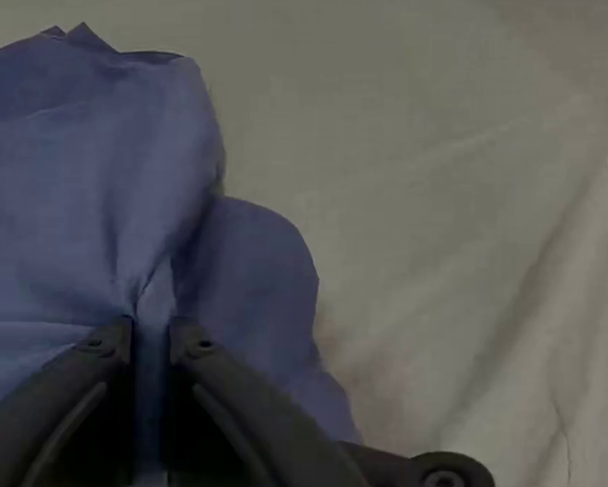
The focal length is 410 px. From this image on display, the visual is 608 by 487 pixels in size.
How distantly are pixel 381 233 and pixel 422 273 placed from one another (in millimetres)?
33

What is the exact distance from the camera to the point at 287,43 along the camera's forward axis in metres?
0.36

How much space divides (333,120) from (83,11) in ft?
1.33

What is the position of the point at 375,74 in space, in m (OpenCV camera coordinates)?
(0.068, -0.139, 0.332)

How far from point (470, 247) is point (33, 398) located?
0.22 metres

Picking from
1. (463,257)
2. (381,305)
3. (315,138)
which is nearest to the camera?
(381,305)

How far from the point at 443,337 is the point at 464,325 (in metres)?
0.01

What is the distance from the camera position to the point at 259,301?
7.04 inches

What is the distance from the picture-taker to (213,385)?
0.268 feet

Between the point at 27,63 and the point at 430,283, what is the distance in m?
0.32

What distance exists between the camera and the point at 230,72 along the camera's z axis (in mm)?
323

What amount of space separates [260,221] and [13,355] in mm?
133

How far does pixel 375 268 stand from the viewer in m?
0.22

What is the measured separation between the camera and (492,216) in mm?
245

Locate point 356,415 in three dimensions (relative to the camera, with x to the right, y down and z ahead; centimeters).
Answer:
(2.7, 7.4, 17.2)

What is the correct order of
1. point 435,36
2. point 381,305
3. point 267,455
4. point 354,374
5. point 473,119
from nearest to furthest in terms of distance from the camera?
point 267,455 < point 354,374 < point 381,305 < point 473,119 < point 435,36

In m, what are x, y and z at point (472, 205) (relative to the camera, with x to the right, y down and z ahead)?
(0.107, -0.018, 0.250)

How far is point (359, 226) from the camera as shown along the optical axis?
0.766ft

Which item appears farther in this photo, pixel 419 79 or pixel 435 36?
pixel 435 36

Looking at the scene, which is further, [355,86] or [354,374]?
[355,86]

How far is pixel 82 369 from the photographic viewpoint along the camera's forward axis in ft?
0.26

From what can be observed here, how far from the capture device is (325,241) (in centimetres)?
22.4
